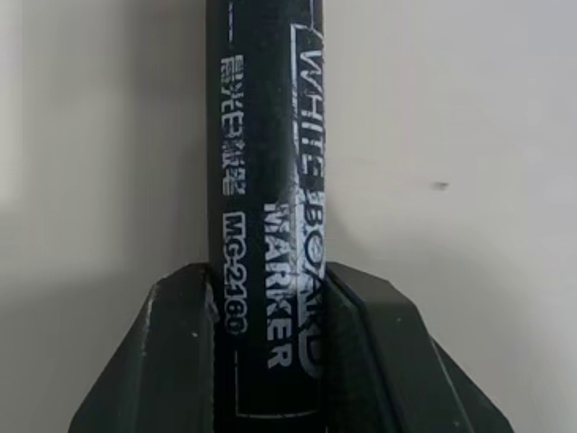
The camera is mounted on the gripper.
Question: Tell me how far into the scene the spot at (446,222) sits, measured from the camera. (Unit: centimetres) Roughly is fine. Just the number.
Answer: 11

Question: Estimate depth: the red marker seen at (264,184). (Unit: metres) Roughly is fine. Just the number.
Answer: 0.09

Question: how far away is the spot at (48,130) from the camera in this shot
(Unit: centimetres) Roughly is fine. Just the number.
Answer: 11

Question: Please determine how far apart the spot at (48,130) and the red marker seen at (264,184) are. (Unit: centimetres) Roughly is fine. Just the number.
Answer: 4

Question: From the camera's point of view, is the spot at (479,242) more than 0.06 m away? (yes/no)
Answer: yes

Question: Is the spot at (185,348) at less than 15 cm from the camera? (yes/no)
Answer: yes

